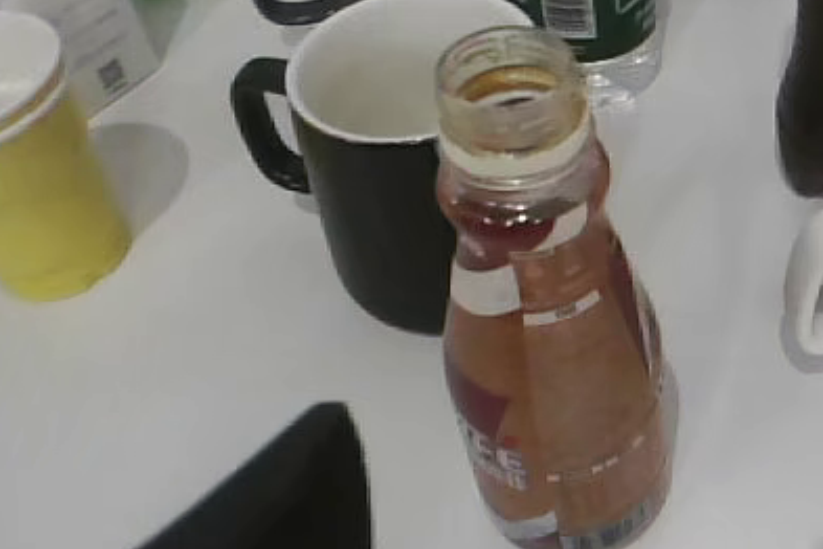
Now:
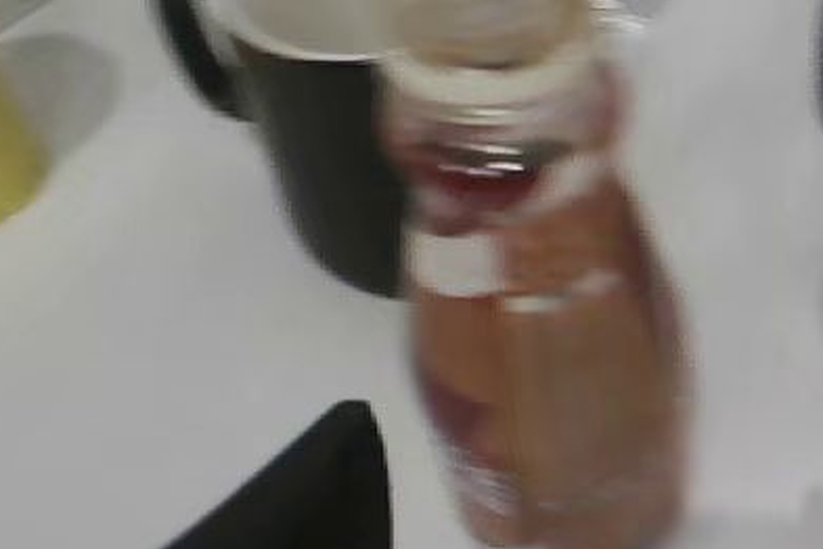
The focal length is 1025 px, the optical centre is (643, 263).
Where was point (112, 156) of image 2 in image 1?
[186, 222]
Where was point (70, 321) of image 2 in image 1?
[158, 357]
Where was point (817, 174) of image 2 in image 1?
[778, 218]
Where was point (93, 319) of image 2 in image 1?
[177, 355]
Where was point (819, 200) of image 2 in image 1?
[779, 238]
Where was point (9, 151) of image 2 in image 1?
[105, 220]
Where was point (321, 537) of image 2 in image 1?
on the gripper
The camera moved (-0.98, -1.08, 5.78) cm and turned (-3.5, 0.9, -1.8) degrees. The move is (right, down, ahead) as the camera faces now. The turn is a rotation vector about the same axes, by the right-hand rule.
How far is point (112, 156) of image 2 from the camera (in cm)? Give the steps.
Match in image 1: (186, 222)
Lens distortion: small
With the camera's turn undone = (186, 222) rotated by (3.5, -0.9, 1.8) degrees = (167, 144)
Parallax in x = 167 - 112 = 55 px
Pixels from centre = 167 - 643 = -476 px
Depth = (focal length · move right - pixels from centre · move ahead) / parallax = (1025 · (-0.98) - (-476) · 5.78) / 55 = (-1004.5 - (-2751.28)) / 55 = 1746.78 / 55 = 31.8 cm
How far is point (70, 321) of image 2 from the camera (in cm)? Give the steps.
Match in image 1: (158, 357)
Lens distortion: small
With the camera's turn undone = (158, 357) rotated by (3.5, -0.9, 1.8) degrees = (138, 279)
Parallax in x = 138 - 70 = 68 px
Pixels from centre = 138 - 643 = -505 px
Depth = (focal length · move right - pixels from centre · move ahead) / parallax = (1025 · (-0.98) - (-505) · 5.78) / 68 = (-1004.5 - (-2918.9)) / 68 = 1914.4 / 68 = 28.2 cm
